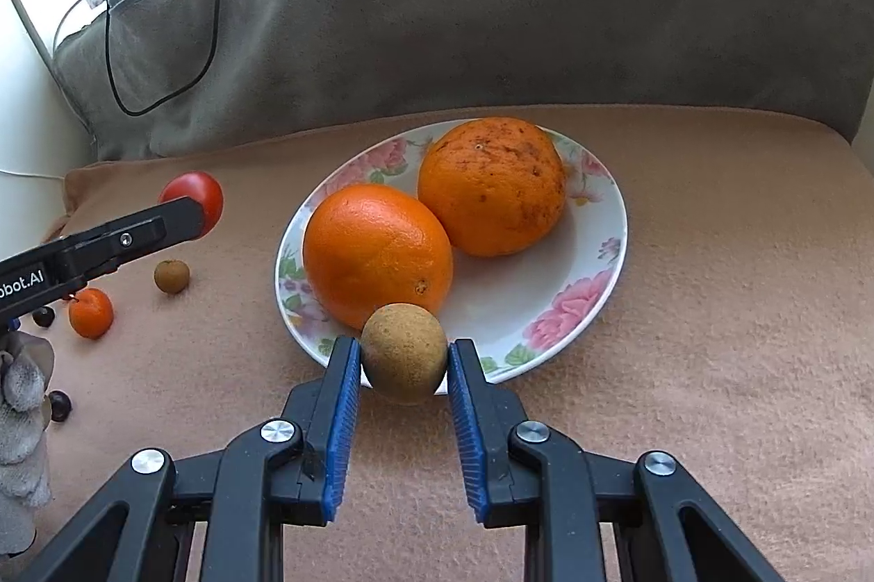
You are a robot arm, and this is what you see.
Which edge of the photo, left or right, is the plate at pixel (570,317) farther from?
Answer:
Left.
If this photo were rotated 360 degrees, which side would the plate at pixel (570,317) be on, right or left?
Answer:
Right.
